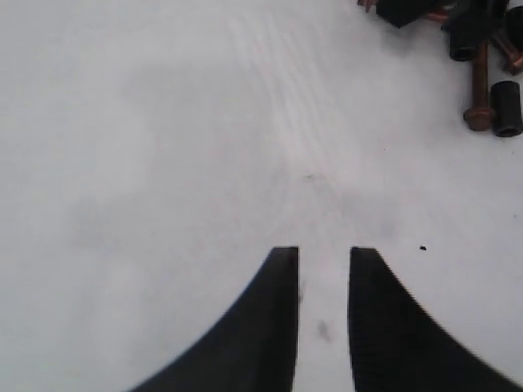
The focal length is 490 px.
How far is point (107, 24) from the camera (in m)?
0.33
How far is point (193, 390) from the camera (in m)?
0.06
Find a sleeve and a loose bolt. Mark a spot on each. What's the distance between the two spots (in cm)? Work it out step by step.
Sleeve: pixel (505, 107), depth ≈ 32.9 cm
Loose bolt: pixel (481, 84), depth ≈ 34.0 cm
Offset in the image plane ≈ 2.1 cm
Depth offset = 34.0 - 32.9 = 1.1 cm
Distance = √(offset in the image plane² + depth offset²) = √(2.1² + 1.1²) = 2.4 cm
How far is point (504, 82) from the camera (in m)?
0.34
